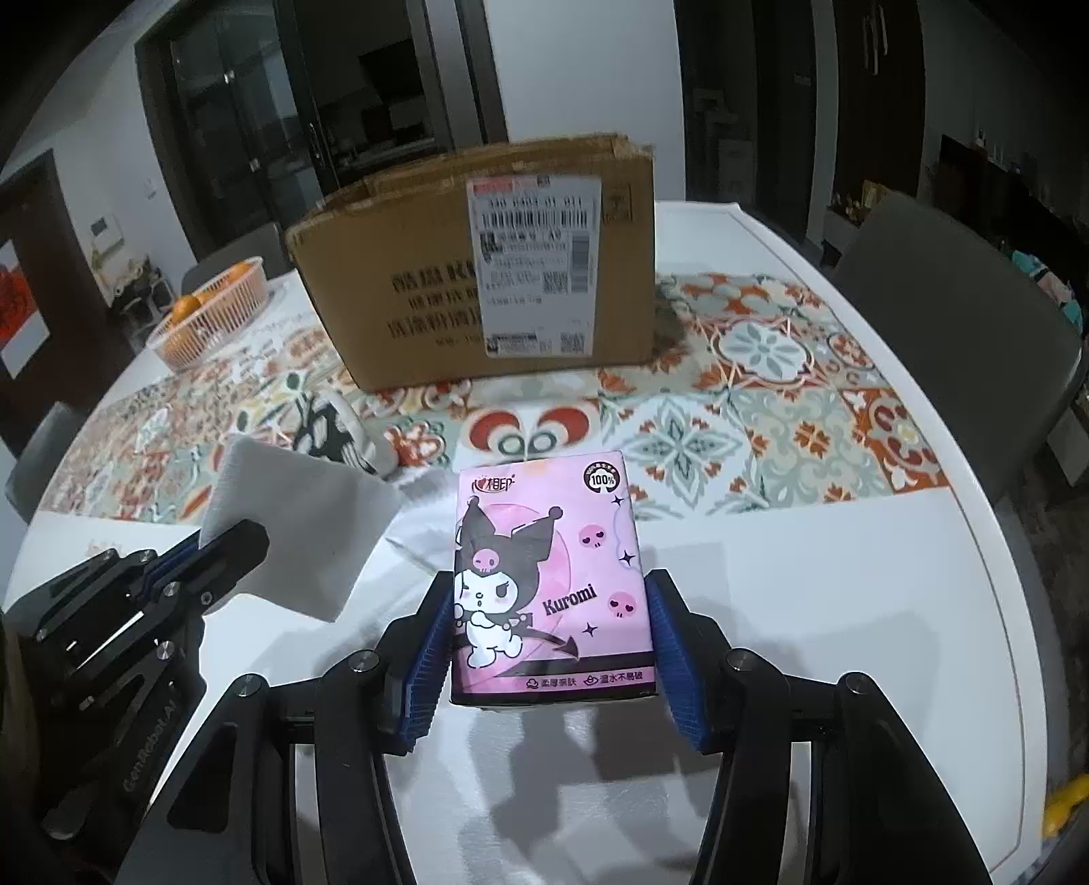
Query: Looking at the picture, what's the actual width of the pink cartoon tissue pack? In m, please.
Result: 0.051
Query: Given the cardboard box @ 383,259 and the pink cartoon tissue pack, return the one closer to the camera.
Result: pink cartoon tissue pack
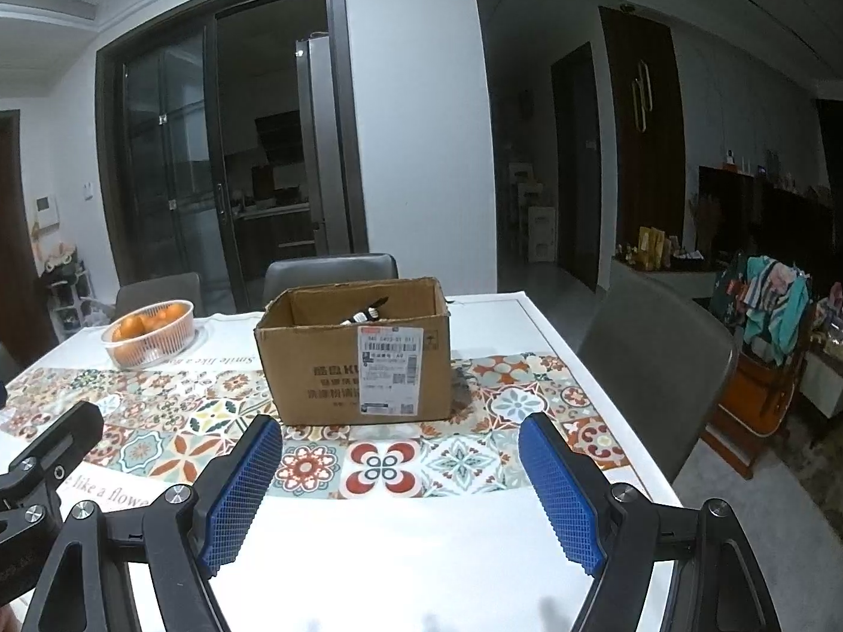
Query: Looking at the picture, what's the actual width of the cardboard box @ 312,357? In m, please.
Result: 0.229
